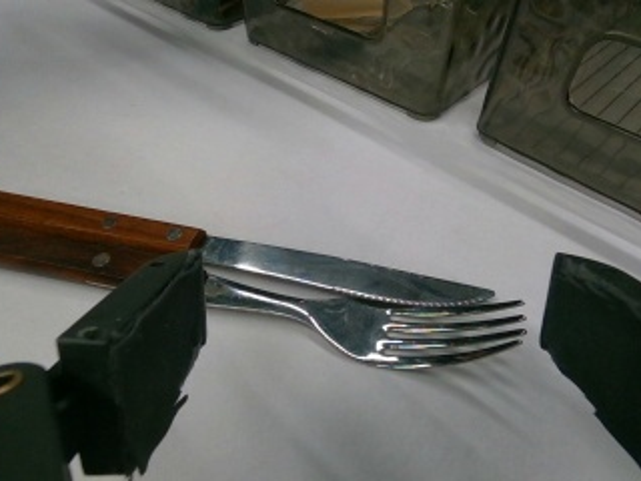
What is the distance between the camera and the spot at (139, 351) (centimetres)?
Roughly 6.8 cm.

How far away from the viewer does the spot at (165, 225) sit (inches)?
Roughly 6.5 in.

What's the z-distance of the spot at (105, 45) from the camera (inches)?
Roughly 11.6 in.

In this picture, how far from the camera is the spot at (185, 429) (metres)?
Roughly 0.123 m.

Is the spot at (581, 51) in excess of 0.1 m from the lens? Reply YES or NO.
YES.

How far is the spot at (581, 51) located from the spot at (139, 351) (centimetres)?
Roughly 17.9 cm.

